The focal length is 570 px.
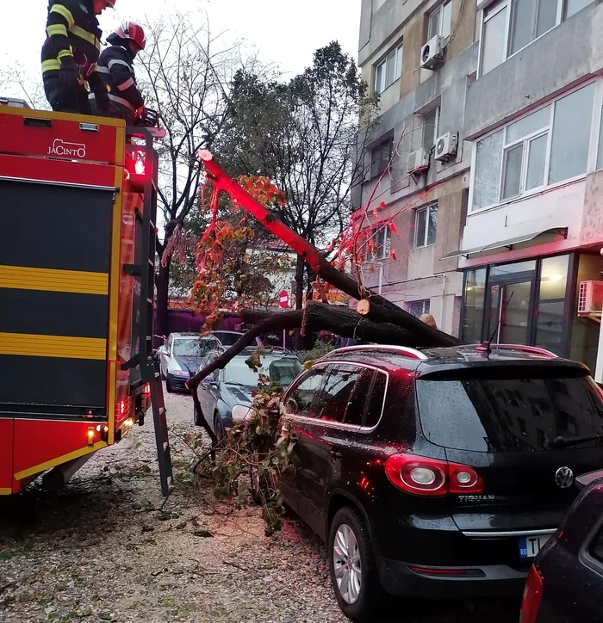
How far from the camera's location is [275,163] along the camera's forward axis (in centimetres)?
1772

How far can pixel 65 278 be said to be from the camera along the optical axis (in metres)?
4.57

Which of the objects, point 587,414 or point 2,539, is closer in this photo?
point 587,414

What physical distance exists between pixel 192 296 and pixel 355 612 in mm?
4213

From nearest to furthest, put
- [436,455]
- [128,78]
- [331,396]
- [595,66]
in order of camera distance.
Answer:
[436,455] < [331,396] < [128,78] < [595,66]

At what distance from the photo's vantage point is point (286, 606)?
3.85m

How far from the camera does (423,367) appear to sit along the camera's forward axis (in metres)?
3.51

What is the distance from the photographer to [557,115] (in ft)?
34.4

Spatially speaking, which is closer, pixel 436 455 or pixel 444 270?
pixel 436 455

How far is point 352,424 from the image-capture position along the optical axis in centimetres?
391

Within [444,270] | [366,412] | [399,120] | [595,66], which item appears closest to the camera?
[366,412]

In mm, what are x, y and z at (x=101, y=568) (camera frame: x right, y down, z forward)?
(-1516, 1946, 4328)

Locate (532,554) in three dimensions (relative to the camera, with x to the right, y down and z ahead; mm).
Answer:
(1255, 1320, 3102)

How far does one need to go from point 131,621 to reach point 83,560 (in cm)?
110

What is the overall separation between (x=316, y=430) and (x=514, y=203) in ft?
28.6

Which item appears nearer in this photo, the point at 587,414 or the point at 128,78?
the point at 587,414

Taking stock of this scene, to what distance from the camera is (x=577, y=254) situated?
32.4 ft

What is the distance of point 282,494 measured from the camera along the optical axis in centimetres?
512

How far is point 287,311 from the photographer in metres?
6.34

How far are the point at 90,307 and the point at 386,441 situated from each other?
2635 millimetres

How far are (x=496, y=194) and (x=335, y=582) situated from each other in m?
10.2

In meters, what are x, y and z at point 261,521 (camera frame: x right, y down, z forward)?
(-0.39, 2.02, 5.52)

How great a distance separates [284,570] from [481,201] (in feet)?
33.9
